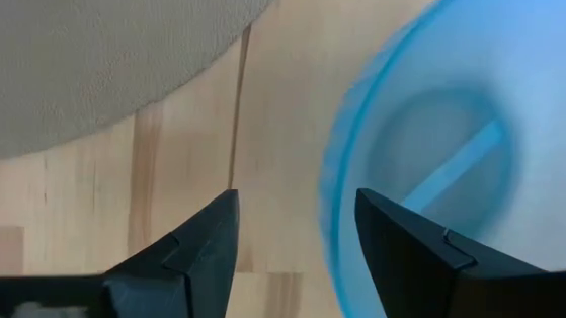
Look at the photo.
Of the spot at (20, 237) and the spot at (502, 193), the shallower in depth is the spot at (20, 237).
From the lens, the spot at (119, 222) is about 0.15 m away.
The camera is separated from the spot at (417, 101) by 0.17 m.
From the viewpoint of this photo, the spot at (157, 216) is 0.15 m away.
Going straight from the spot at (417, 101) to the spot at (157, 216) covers 0.14 m.
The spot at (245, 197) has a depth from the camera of 0.16 m.
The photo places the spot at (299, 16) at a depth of 0.15 m.
